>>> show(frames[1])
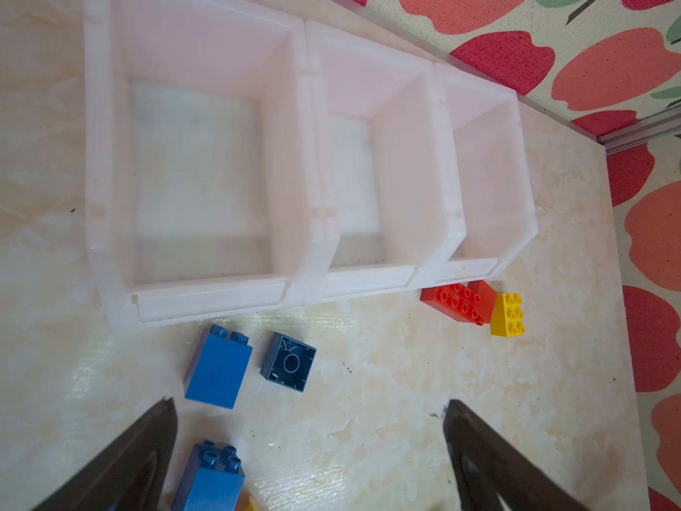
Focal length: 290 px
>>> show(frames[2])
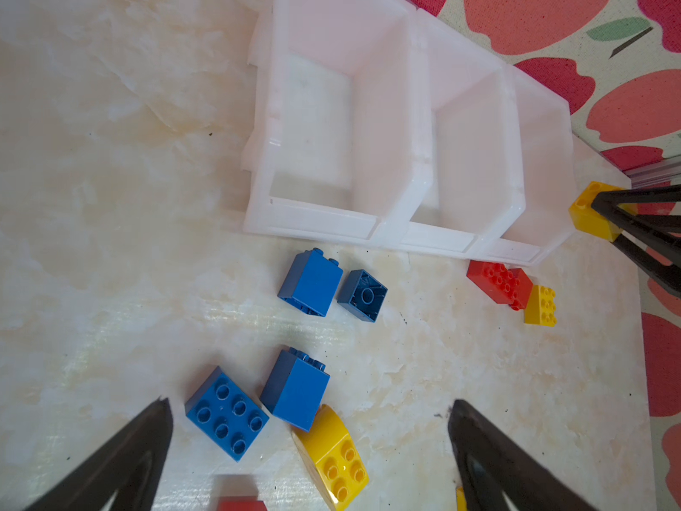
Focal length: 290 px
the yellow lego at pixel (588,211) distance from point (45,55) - 39.7 cm.
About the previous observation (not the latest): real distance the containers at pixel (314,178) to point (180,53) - 12.2 cm.
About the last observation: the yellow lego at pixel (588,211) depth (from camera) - 24.1 cm.
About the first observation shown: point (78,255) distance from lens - 16.8 cm.
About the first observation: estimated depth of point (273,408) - 22.3 cm.
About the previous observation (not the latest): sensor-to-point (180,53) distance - 17.8 cm.
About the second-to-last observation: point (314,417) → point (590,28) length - 55.6 cm.
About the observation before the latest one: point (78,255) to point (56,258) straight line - 1.1 cm.
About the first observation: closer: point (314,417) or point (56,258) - Point (56,258).
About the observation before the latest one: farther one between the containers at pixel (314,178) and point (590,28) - Point (590,28).
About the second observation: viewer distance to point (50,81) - 16.2 cm.
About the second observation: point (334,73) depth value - 28.0 cm.
